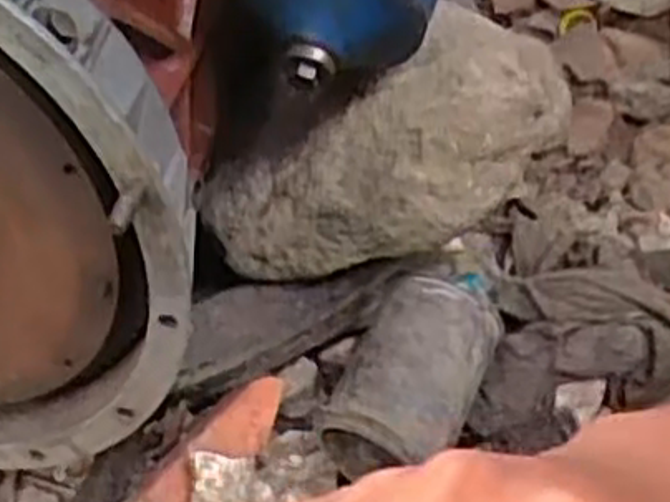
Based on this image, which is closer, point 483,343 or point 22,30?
point 22,30

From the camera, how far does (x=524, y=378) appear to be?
692 mm

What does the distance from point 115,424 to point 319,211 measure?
0.589 ft

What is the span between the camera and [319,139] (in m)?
0.66

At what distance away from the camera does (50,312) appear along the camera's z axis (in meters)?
0.55

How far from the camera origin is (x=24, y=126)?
1.525 ft

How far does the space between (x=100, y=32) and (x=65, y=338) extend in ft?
0.56

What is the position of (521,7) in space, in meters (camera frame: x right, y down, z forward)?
(0.155, -0.206, 0.948)

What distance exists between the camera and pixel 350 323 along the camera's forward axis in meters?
0.73

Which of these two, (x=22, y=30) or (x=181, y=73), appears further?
(x=181, y=73)

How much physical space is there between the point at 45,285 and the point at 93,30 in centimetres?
14.4

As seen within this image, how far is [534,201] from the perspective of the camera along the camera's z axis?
83.2cm

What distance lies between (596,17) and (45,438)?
0.57 m

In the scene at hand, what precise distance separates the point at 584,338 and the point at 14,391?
346 mm

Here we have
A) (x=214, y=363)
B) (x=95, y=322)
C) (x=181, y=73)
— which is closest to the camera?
(x=95, y=322)

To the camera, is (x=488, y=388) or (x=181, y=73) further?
(x=488, y=388)

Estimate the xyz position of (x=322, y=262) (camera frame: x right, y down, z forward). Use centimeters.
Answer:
(-0.8, 0.7, 66.1)

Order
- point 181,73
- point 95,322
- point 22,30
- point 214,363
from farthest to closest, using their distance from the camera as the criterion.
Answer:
point 214,363, point 181,73, point 95,322, point 22,30

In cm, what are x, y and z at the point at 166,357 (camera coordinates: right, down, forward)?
(-8.1, 5.1, 52.2)

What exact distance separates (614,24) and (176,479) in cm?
52.7

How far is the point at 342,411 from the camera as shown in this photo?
624mm

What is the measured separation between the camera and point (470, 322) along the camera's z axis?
0.66m

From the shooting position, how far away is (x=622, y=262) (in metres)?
0.73
